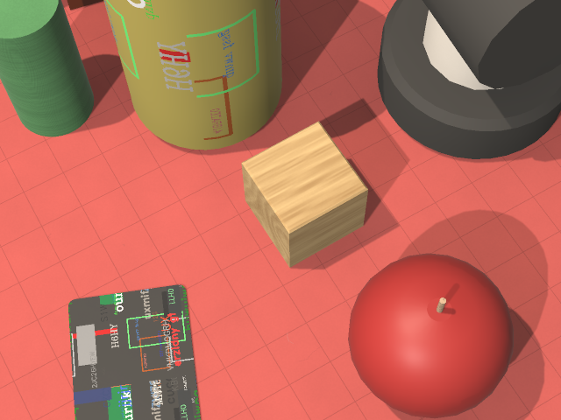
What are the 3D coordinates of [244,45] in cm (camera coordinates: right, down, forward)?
(-1.5, -6.9, 42.8)

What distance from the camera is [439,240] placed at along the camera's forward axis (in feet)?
1.57

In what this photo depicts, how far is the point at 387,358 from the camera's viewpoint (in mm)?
400

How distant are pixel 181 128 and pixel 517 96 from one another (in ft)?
0.51

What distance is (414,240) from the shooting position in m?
0.48

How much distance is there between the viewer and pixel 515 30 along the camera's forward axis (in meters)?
0.40

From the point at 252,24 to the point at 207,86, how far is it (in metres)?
0.04

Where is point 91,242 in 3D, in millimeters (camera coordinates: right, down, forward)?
(-89, 15, 481)

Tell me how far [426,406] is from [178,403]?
0.363ft

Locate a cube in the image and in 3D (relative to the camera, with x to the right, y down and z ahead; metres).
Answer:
[304,193], at (0.010, -0.007, 0.445)

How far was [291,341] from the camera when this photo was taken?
1.505 ft

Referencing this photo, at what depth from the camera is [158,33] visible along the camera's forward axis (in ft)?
1.34

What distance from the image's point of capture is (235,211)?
1.598 feet

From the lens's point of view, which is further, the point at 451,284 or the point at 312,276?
the point at 312,276

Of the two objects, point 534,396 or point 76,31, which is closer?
point 534,396

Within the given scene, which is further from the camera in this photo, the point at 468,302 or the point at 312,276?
the point at 312,276

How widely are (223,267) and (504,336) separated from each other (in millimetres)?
136

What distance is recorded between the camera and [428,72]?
47.7 centimetres
